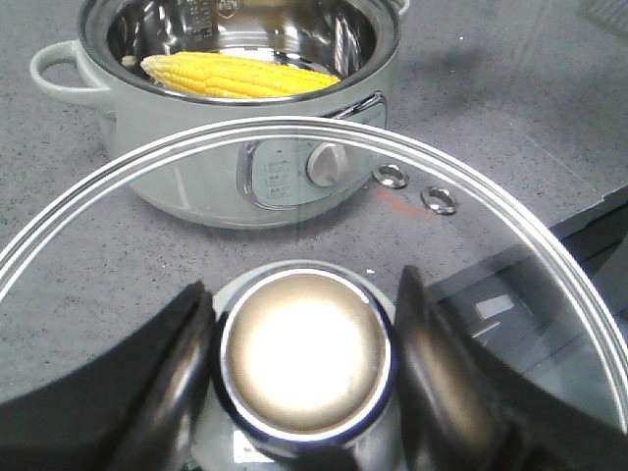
### What distance is the point at x=588, y=132 from the camera at? Answer in a sentence.
From the viewpoint of this photo, the point at x=588, y=132 is 514 mm away.

### I want to know how far the point at x=246, y=287 is from the camera. Answer in a sentence.
Relative to the camera, the point at x=246, y=287 sits at a depth of 113 mm.

### Estimate the distance from the camera to the point at x=331, y=416. Answer in a sentence.
Looking through the camera, the point at x=331, y=416 is about 98 mm away.

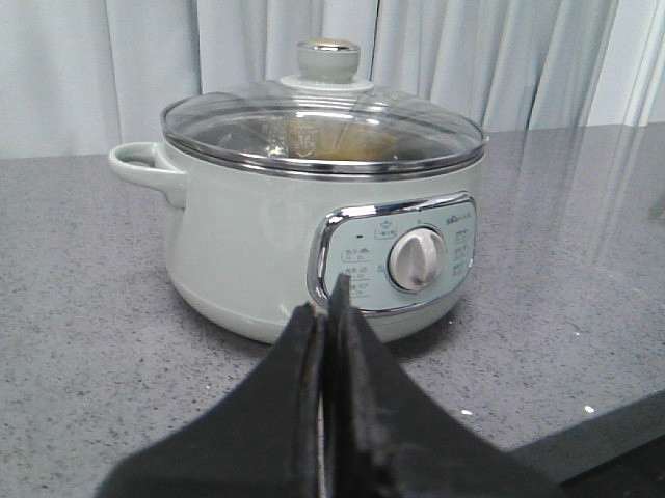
### What distance is the point at x=127, y=311 from the camera at? Answer in a sentence.
From the viewpoint of this photo, the point at x=127, y=311 is 389 mm away.

### I want to know how far the point at x=225, y=330 is from the camera. Answer in a sentence.
Relative to the camera, the point at x=225, y=330 sits at a depth of 374 mm.

### Estimate the distance from the camera to the point at x=563, y=314. Answer in a sentence.
Looking through the camera, the point at x=563, y=314 is about 420 mm away.

